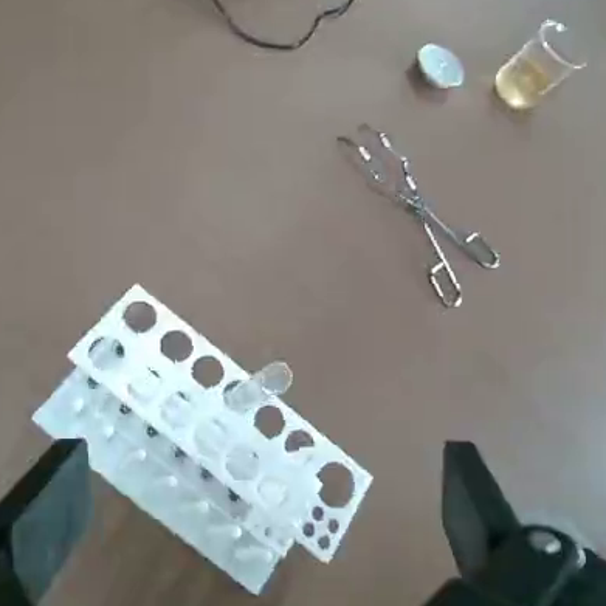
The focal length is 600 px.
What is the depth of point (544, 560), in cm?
9.1
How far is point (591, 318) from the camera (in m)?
0.736
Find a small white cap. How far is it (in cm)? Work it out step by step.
Pixel: (439, 64)
Edge pixels: (420, 47), (458, 86)
Apparent size = sqrt((458 - 420)^2 + (86 - 47)^2) = 54 px
Physical size: about 7.1 cm
Depth = focal length * physical size / apparent size = 600 * 7.1 / 54 = 78.9 cm
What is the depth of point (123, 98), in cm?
59.9
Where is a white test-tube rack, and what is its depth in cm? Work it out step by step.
Pixel: (200, 439)
Edge pixels: (75, 344), (334, 554)
Apparent size = sqrt((334 - 75)^2 + (554 - 344)^2) = 333 px
Physical size: about 22.3 cm
Depth = focal length * physical size / apparent size = 600 * 22.3 / 333 = 40.2 cm
